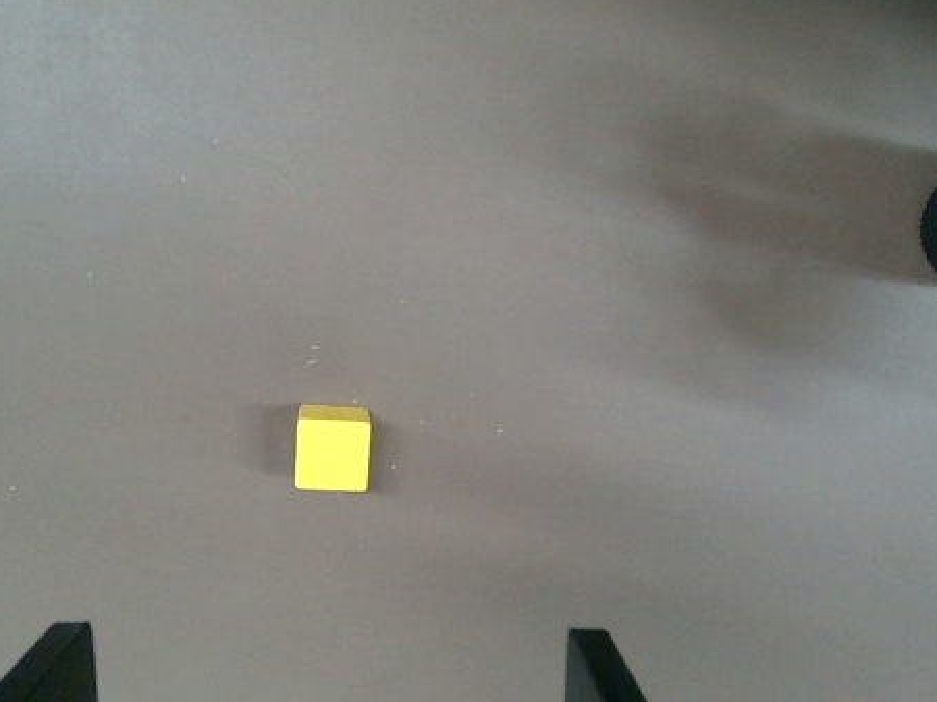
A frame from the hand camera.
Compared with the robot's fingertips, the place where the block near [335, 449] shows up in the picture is higher.
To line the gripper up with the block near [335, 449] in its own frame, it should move 24 mm left and 48 mm down.
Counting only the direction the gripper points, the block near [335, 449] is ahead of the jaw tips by 382 mm.
